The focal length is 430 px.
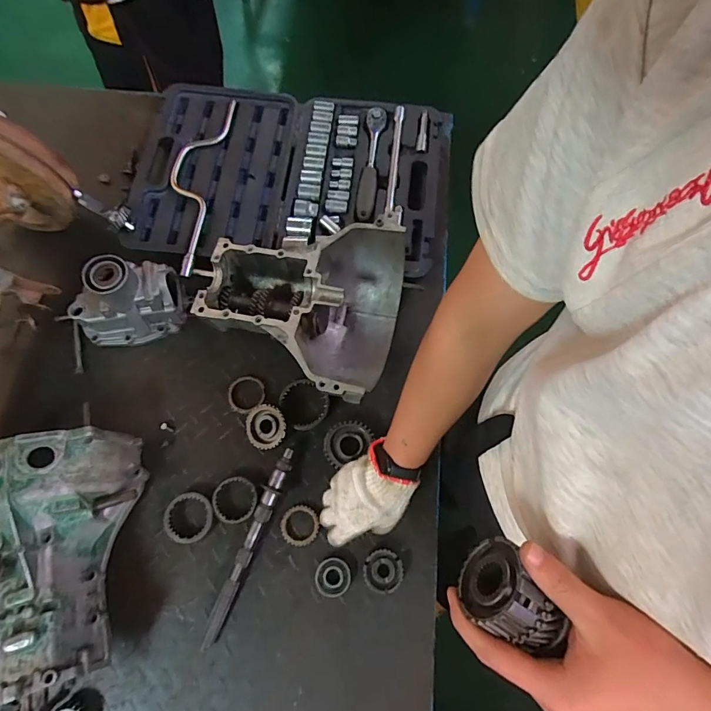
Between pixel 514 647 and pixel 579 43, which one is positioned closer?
pixel 579 43

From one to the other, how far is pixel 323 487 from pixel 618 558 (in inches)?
18.42

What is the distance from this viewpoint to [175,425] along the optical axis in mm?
704

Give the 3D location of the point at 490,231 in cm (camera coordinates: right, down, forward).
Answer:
(9.6, -8.8, 30.7)

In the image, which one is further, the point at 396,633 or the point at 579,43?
the point at 396,633

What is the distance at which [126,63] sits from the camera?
1.110 meters

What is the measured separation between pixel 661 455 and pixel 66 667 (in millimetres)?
666

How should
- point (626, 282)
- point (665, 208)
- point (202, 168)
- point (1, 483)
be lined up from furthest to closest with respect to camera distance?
1. point (202, 168)
2. point (1, 483)
3. point (626, 282)
4. point (665, 208)

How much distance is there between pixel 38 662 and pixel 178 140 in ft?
2.790

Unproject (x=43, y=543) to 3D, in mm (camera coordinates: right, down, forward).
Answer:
(-407, 245, 565)

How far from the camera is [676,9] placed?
16.2 centimetres

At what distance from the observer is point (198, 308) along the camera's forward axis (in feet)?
2.196

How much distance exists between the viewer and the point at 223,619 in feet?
2.018

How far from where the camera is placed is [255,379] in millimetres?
724

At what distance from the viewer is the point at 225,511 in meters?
0.646

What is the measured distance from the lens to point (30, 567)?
546 millimetres

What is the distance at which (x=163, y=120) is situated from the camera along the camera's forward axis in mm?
877

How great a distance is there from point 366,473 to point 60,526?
413mm

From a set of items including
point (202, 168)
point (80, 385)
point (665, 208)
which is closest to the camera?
point (665, 208)

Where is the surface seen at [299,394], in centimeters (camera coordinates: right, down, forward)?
(-9.1, 6.3, 70.2)

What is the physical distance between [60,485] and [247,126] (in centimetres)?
70.8

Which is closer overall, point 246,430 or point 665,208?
point 665,208

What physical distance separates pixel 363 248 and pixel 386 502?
1.295 feet
